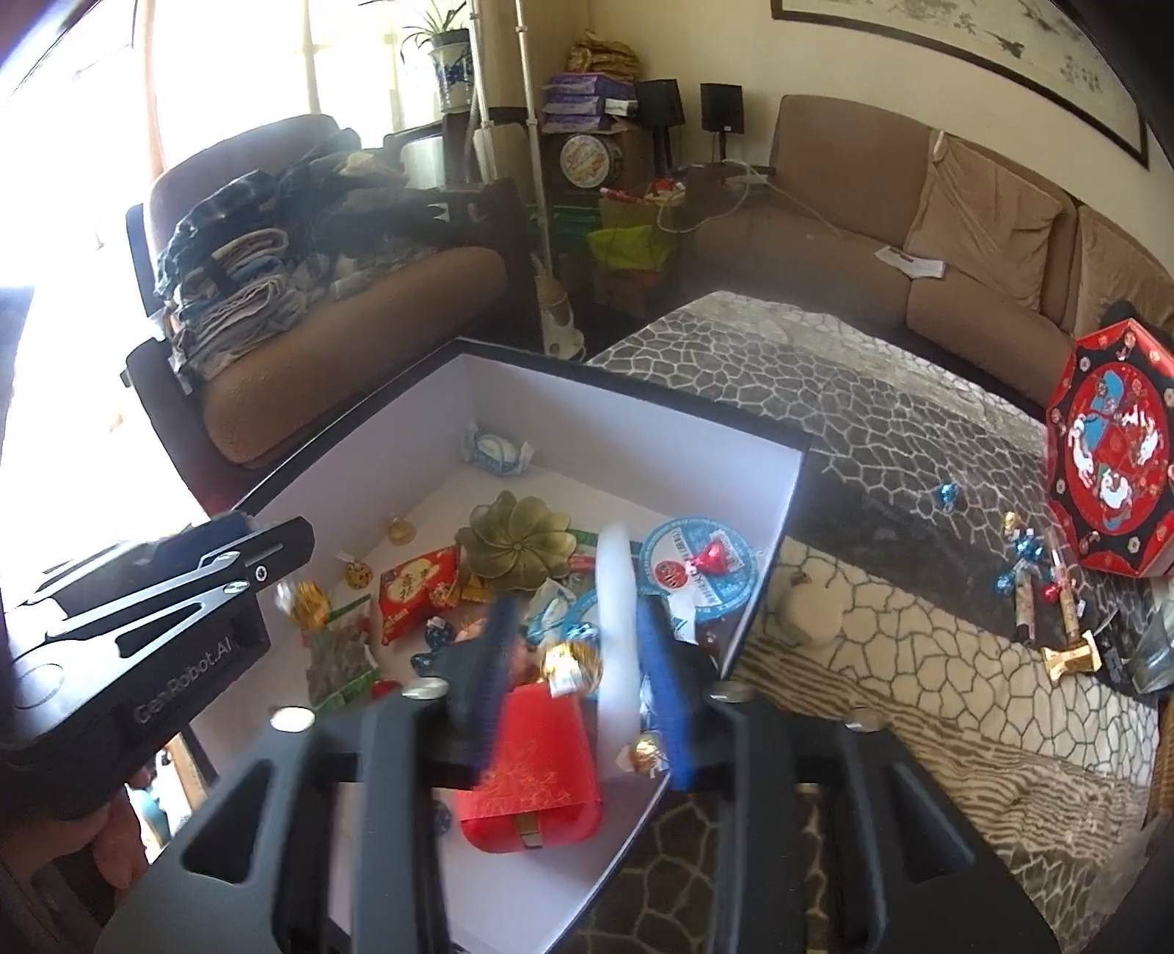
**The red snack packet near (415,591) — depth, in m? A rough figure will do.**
~0.28m

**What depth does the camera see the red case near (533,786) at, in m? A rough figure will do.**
~0.15m

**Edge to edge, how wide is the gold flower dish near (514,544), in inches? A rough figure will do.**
~3in

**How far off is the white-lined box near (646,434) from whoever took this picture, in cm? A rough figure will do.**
~31cm

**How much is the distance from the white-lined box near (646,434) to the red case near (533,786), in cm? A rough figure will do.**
~23cm

